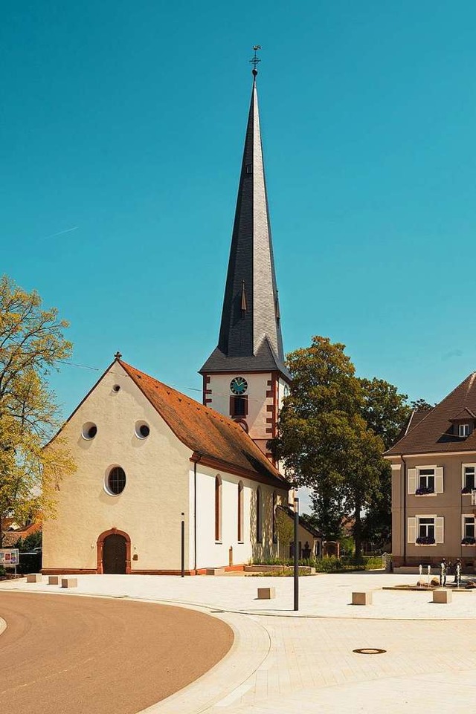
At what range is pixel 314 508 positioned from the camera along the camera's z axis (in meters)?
60.8

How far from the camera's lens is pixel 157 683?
39.8 ft

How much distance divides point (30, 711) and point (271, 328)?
58.5 metres

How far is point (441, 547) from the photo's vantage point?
45.4 metres

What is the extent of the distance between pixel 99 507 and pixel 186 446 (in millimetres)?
6016

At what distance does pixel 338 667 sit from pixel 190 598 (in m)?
16.2

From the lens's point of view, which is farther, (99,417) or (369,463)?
(369,463)

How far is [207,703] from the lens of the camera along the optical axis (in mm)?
10805

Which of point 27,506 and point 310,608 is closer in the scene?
point 310,608

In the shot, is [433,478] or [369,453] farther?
[369,453]

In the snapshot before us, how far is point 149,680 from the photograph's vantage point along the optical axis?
40.7 feet

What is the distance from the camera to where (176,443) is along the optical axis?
45.6m

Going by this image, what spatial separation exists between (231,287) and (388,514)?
840 inches

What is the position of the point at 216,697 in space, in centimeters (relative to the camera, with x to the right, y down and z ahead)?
(-27, 440, 1118)

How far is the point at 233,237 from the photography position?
6975 cm

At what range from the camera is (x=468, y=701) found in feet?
34.3

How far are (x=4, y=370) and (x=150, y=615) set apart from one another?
80.9ft

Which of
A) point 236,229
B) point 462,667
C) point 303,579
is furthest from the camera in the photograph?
point 236,229

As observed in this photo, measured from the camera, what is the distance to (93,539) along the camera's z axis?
46.4 meters

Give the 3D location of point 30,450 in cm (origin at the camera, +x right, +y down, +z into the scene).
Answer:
(-1028, 463, 4284)

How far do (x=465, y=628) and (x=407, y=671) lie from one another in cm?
676

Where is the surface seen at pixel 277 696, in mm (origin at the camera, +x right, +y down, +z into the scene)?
(511, 4362, 11117)

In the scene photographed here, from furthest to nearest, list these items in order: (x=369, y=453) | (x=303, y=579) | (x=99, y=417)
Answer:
1. (x=369, y=453)
2. (x=99, y=417)
3. (x=303, y=579)
